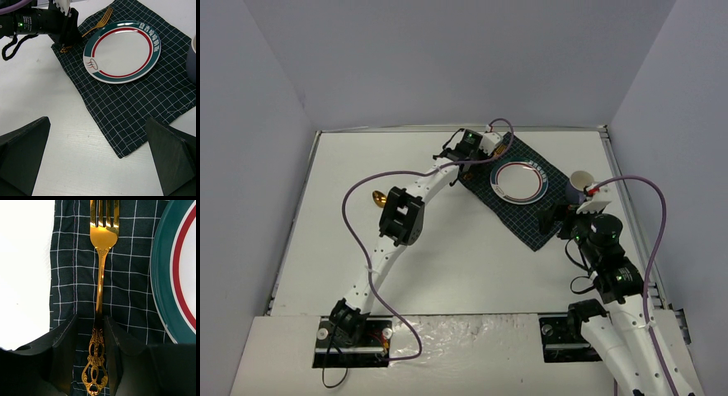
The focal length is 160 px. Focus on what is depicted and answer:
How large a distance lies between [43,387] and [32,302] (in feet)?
0.34

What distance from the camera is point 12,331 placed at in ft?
0.52

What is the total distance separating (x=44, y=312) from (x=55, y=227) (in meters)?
0.08

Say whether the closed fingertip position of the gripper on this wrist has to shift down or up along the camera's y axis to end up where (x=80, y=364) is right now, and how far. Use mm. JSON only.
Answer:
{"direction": "down", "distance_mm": 41}

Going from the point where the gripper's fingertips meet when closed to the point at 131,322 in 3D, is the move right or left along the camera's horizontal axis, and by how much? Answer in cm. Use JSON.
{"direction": "right", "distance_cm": 3.5}

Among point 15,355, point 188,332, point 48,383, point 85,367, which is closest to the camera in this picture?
point 15,355

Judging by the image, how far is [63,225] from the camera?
0.14 metres

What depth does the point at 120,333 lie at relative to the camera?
9.8 cm

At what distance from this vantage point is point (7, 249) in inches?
6.13

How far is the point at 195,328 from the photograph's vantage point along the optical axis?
123mm

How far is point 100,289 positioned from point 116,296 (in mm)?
14

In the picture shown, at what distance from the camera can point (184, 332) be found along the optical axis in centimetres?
12.0

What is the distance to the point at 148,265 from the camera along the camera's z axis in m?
0.13

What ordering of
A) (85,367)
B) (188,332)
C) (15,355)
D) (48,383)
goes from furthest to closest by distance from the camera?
(85,367) → (188,332) → (48,383) → (15,355)

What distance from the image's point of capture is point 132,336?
0.308ft

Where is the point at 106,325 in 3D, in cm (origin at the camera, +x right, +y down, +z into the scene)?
(0.7, 2.1, 12.2)

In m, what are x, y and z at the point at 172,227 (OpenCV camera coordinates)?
(0.056, -0.052, 0.120)

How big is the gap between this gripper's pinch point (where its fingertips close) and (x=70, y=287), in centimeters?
3.4

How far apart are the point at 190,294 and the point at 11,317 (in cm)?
16.6

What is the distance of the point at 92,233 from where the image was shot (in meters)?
0.14

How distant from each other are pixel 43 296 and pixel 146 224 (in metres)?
0.11

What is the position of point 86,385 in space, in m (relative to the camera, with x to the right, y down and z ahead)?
(-0.011, 0.080, 0.143)

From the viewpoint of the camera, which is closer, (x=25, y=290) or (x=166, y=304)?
(x=166, y=304)

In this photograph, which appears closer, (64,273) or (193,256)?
(193,256)

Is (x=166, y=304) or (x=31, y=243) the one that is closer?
(x=166, y=304)

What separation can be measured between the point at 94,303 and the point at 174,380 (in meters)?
0.11

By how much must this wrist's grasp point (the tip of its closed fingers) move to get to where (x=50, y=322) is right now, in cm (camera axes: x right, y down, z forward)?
(-3.8, 0.4, 0.1)
